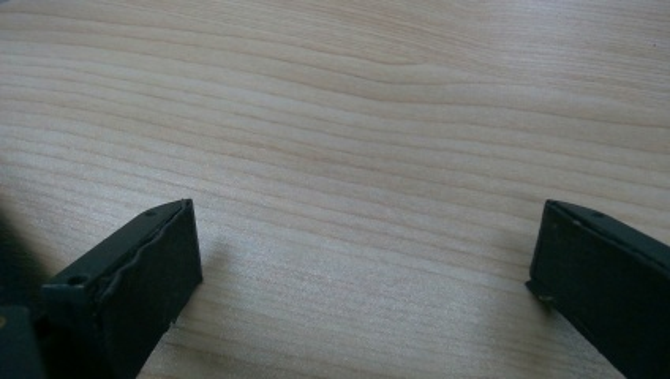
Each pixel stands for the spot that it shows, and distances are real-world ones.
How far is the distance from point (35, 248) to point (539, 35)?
191mm

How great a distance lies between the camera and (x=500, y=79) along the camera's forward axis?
0.415ft

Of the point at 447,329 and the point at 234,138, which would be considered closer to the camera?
the point at 447,329

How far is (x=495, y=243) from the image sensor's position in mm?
98

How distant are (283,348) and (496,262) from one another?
0.062 meters

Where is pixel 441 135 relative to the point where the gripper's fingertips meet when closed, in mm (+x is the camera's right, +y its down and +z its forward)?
(27, -25, 3)

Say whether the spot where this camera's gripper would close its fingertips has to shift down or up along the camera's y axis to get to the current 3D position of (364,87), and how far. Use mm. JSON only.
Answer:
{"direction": "up", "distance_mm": 44}

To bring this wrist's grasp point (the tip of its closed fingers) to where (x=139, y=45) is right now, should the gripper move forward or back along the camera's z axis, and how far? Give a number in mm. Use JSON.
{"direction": "forward", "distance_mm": 25}

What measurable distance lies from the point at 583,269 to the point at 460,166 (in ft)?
0.159

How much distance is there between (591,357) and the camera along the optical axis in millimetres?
85

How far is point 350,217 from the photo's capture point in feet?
0.336

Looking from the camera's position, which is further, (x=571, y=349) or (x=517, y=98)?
(x=517, y=98)

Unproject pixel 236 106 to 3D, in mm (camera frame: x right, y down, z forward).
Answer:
(-35, -29, 122)

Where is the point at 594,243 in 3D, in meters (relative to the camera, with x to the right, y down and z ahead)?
(0.051, 0.011, 0.066)

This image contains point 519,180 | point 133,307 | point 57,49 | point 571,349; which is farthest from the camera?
point 57,49

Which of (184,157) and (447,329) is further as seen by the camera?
(184,157)

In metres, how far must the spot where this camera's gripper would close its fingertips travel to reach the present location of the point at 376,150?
0.020

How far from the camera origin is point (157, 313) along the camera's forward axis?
67 millimetres

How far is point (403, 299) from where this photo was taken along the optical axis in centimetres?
9.2

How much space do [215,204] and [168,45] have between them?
76 millimetres

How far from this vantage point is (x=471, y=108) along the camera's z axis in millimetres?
121

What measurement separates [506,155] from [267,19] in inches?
4.24

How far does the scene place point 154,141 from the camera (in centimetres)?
11.6

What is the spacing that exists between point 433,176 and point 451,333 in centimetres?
4.6

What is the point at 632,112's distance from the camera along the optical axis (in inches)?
4.68

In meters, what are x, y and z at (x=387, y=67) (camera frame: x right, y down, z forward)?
(0.020, -0.046, 0.130)

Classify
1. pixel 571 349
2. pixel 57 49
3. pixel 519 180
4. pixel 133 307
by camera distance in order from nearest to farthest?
pixel 133 307 < pixel 571 349 < pixel 519 180 < pixel 57 49
